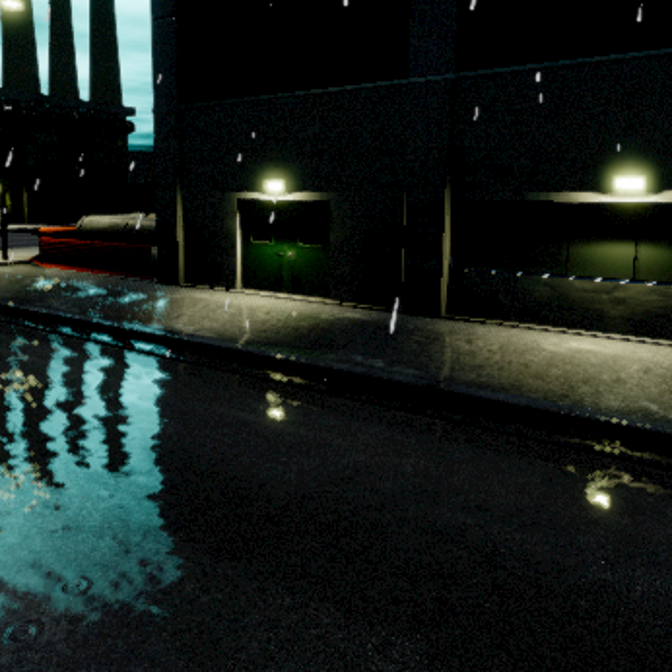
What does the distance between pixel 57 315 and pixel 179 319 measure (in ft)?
9.68

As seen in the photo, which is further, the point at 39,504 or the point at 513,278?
the point at 513,278

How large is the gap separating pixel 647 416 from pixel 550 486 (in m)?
3.39

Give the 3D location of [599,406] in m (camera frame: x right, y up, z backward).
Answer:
(3.65, -0.95, -9.36)

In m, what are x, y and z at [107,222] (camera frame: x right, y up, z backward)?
(-8.19, 4.09, -21.18)

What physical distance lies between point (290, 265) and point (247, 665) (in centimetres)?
1294

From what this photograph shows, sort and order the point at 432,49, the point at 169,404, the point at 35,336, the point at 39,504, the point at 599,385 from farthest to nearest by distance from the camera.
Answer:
the point at 432,49, the point at 35,336, the point at 599,385, the point at 169,404, the point at 39,504

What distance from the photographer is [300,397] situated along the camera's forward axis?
8.77m

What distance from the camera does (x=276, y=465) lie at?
6592 millimetres

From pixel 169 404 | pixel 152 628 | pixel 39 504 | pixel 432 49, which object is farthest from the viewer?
pixel 432 49

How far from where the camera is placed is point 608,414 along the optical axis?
7.66 meters

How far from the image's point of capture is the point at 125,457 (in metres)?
6.59

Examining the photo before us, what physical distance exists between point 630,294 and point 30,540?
11006 mm

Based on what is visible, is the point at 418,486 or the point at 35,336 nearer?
the point at 418,486

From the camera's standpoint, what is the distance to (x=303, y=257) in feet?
52.3

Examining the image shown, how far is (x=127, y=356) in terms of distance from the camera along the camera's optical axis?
10570 mm

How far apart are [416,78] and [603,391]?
7.45m

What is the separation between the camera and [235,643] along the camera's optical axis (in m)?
4.03

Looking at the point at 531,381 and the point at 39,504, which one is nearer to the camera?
the point at 39,504

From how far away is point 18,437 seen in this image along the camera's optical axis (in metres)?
6.96

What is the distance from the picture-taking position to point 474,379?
10.6 meters

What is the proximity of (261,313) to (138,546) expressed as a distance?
376 inches

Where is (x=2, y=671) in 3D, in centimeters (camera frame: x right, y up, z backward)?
(-199, -198, -365)
